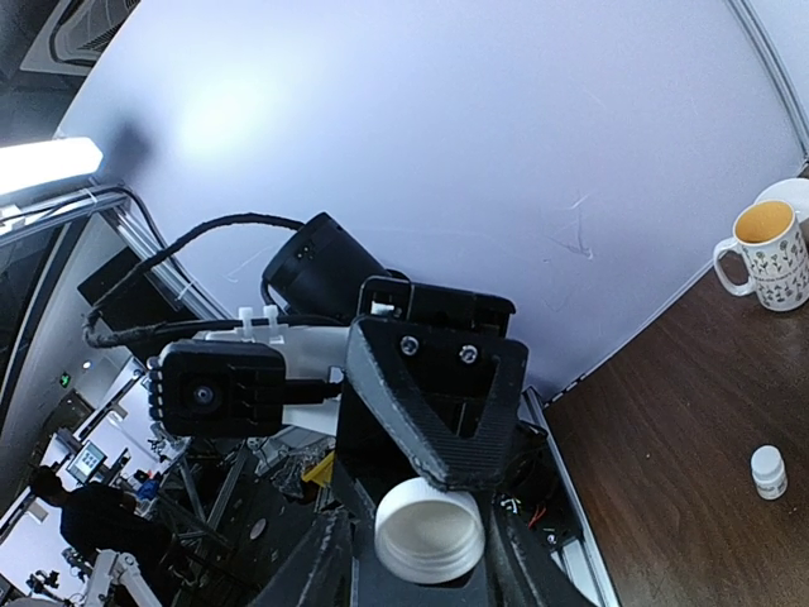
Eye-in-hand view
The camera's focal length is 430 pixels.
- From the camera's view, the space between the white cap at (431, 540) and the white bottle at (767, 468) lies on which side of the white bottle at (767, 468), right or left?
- left
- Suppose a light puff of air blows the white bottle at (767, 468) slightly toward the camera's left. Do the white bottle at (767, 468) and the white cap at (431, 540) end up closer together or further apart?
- closer together
